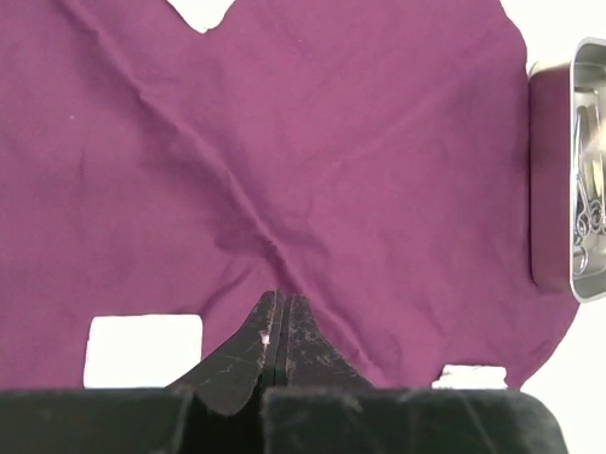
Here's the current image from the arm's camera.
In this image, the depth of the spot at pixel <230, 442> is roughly 46 millimetres.
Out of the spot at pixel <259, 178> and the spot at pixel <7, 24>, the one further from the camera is the spot at pixel <259, 178>.
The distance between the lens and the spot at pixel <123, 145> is 279 millimetres.
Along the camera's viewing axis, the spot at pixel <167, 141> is 285 millimetres out.
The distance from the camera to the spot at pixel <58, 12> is 258 millimetres.
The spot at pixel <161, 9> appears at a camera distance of 284 millimetres.
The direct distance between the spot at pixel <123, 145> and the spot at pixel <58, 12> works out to 76 millimetres.
